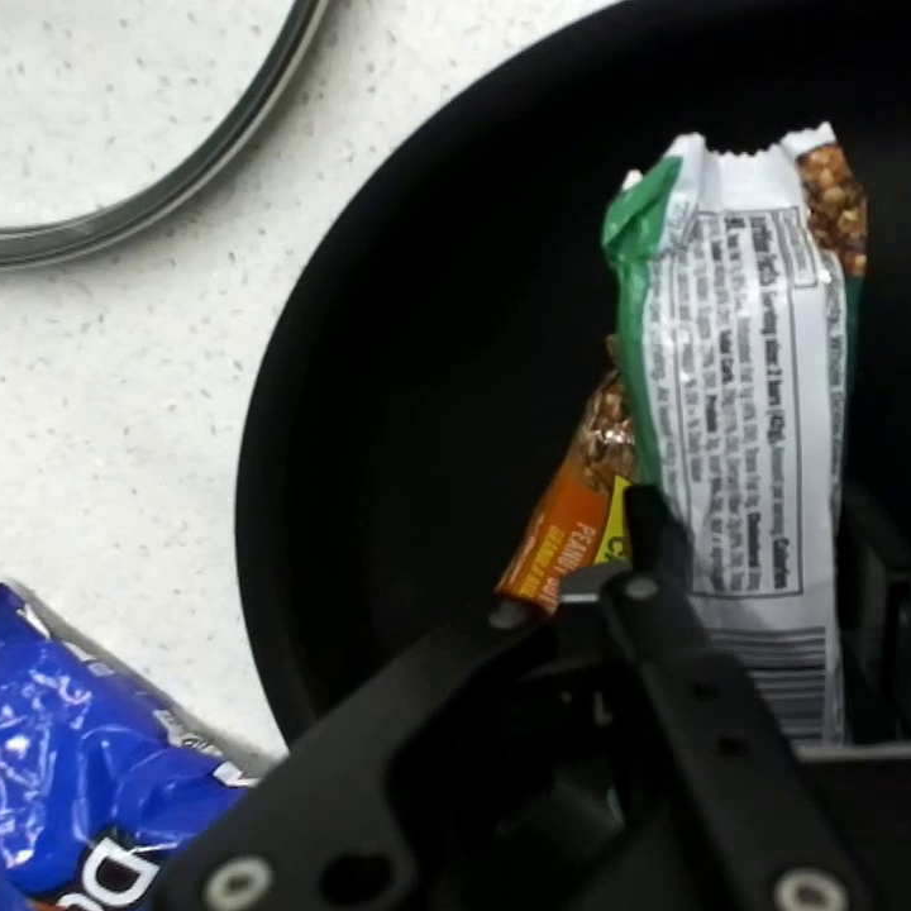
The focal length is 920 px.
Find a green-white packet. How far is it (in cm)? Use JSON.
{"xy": [738, 299], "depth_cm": 14.4}
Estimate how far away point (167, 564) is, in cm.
30.6
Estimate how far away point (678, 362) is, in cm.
14.7
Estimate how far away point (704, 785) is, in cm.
8.1
